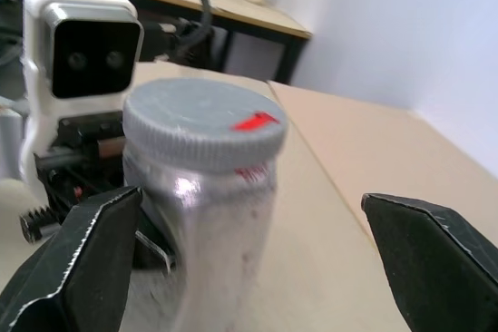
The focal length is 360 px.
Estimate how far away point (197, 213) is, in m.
0.110
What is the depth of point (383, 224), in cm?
9.2
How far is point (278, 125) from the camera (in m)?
0.120
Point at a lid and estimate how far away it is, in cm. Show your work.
Position in the image: (204, 119)
Opposite edges: (123, 111), (283, 139)
Span in pixels = sqrt((283 - 123)^2 + (139 - 111)^2) = 162 px
Real span ≈ 5.4 cm
Depth = focal length * real span / span in pixels = 360 * 5.4 / 162 = 12.0 cm
